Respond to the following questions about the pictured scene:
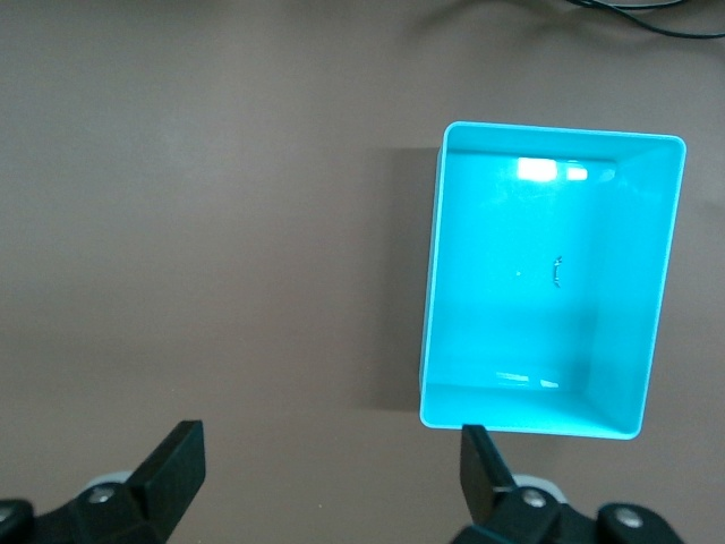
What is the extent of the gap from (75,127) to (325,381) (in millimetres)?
443

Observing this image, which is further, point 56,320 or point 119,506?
point 56,320

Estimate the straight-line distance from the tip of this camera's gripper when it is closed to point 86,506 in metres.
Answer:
0.083

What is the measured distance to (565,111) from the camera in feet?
1.714

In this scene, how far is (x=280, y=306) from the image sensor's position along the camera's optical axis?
559 mm

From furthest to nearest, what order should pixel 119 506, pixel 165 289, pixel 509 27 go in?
pixel 165 289, pixel 509 27, pixel 119 506

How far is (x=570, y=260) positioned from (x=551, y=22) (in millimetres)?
283

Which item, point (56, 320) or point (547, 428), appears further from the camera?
point (56, 320)

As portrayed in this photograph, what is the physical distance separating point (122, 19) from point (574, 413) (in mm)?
707

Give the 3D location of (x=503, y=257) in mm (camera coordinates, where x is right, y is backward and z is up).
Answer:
(172, -545, 20)

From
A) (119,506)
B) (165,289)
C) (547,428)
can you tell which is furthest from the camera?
(165,289)

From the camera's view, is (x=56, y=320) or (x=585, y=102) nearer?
(x=585, y=102)

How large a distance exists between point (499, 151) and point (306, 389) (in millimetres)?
383

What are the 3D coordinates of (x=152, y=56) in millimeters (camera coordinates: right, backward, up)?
(-255, -521, 261)

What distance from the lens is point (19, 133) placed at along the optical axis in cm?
53.5

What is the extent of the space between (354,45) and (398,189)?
0.580 ft

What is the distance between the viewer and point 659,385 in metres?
0.565

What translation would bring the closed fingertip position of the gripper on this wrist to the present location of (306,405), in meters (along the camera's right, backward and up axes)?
(-0.066, -0.412, -0.113)

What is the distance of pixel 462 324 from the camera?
21.95 inches

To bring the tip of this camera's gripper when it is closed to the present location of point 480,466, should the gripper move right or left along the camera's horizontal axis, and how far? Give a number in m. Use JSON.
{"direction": "right", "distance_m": 0.043}

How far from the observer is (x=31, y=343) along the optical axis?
570 mm

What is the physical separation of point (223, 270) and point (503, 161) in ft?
1.219

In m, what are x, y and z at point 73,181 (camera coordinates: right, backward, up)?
(-0.365, -0.542, 0.115)

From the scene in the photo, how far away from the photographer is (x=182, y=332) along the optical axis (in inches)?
22.25

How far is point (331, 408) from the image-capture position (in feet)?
1.888

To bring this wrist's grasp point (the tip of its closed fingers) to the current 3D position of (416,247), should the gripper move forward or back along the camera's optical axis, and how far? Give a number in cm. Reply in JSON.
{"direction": "forward", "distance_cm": 38.3}

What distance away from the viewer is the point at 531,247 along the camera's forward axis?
54.3cm
